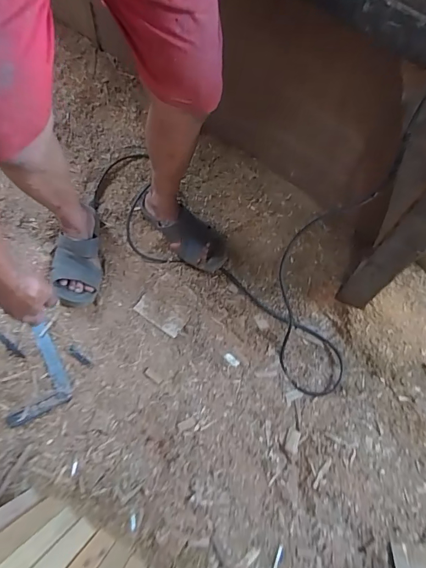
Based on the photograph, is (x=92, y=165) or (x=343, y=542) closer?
(x=343, y=542)

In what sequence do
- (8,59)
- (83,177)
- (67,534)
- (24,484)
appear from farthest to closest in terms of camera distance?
(83,177), (24,484), (67,534), (8,59)

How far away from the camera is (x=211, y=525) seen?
2.392 ft

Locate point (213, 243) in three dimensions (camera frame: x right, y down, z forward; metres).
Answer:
(0.000, -0.107, 0.992)

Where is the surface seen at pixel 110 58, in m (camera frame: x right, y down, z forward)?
(-0.323, -0.711, 1.165)

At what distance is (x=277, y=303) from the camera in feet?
3.136

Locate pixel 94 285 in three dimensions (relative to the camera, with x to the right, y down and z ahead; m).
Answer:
(-0.283, 0.002, 0.881)

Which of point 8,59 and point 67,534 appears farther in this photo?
point 67,534

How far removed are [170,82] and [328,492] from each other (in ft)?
2.667

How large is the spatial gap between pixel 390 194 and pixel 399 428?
50.7cm

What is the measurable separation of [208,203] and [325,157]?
322 mm

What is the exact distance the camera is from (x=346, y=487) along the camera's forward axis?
0.781 metres

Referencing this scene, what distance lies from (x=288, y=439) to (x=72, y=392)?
46.9 centimetres

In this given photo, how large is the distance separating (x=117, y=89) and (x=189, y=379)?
35.70 inches

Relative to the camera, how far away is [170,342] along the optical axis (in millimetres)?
868

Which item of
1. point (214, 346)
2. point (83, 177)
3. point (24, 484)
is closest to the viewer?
point (24, 484)

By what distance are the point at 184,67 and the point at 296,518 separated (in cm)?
83.3

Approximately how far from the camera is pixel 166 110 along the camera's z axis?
2.211 feet

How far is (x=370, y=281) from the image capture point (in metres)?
0.831

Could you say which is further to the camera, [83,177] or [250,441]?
[83,177]

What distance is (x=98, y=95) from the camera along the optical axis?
1.147 meters

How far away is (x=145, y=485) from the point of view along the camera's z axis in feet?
2.425

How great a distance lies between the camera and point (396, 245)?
2.478ft
